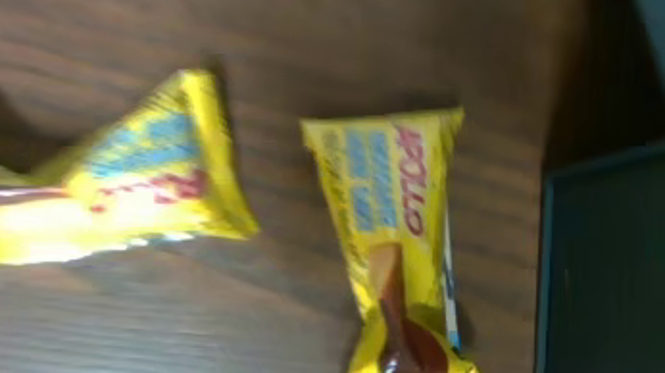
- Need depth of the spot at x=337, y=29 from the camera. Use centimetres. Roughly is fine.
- ~23 cm.
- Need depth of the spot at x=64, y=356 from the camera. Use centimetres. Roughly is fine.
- ~21 cm.
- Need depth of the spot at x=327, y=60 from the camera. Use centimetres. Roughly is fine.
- ~23 cm.
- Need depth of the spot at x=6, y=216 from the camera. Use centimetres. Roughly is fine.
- ~18 cm.
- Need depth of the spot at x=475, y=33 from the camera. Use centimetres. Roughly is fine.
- ~23 cm.
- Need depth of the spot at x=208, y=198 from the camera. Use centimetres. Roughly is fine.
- ~20 cm.
